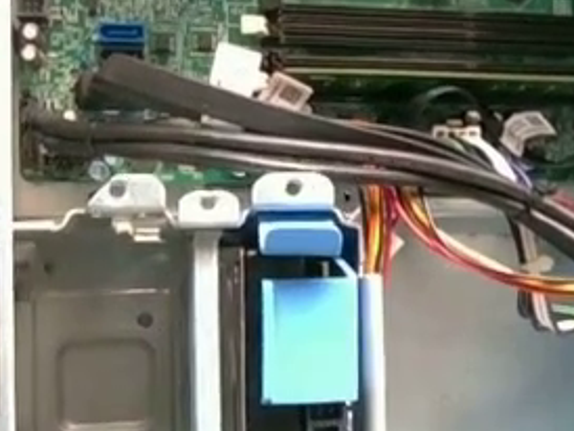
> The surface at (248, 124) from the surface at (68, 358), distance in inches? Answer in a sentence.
Taking depth into account, the surface at (248, 124) and the surface at (68, 358) are 5.1 in apart.
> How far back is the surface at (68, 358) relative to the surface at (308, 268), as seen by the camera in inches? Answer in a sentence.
Along the optical axis, the surface at (68, 358) is offset behind the surface at (308, 268) by 5.4 in.
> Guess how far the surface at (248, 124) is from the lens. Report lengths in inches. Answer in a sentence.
The surface at (248, 124) has a depth from the camera of 9.6 in.
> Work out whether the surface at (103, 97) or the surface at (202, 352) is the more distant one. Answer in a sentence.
Of the surface at (103, 97) and the surface at (202, 352), the more distant from the viewpoint is the surface at (103, 97).
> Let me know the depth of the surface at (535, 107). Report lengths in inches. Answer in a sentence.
The range from the camera to the surface at (535, 107) is 13.1 in.
